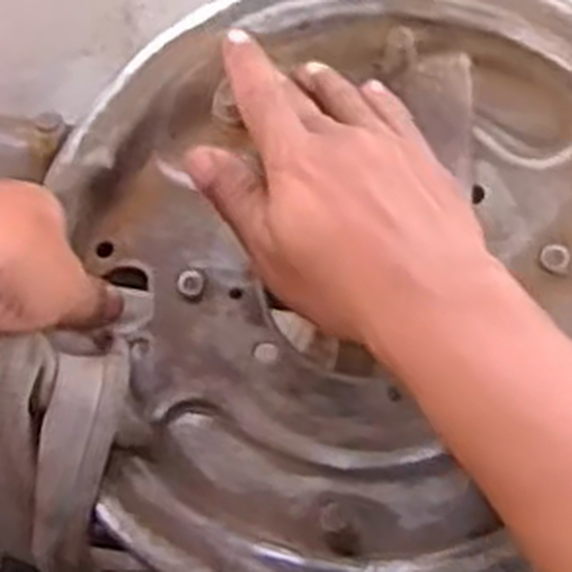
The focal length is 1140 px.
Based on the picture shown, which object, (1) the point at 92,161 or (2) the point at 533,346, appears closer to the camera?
(2) the point at 533,346

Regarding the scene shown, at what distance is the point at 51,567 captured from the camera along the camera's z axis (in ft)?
1.596

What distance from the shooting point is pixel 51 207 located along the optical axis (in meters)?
0.440

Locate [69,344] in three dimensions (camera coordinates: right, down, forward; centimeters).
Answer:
(-9.1, 2.5, 48.1)

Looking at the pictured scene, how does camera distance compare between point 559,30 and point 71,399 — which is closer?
point 71,399

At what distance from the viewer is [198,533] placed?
0.450 metres

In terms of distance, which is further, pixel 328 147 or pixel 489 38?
pixel 489 38

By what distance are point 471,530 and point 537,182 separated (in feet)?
0.506

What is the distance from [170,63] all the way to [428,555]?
25.1 cm

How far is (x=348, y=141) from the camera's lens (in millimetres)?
451

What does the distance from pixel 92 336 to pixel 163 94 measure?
119 millimetres

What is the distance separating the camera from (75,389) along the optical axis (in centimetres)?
45.3

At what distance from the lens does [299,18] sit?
0.534m

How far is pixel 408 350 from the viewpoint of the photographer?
40.0 cm

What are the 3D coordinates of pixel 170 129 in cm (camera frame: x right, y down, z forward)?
(-5.3, -7.2, 53.1)

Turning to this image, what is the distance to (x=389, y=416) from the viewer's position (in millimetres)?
470

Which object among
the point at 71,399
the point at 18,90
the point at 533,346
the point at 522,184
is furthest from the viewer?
the point at 18,90

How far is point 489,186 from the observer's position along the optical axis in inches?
19.78

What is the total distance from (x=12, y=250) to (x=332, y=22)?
0.685 feet

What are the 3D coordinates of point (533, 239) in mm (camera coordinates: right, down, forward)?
(106, -20, 489)

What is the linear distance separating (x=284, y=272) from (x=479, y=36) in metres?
0.158

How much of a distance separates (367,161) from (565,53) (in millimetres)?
125

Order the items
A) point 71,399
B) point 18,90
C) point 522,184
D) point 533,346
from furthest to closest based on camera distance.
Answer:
point 18,90
point 522,184
point 71,399
point 533,346
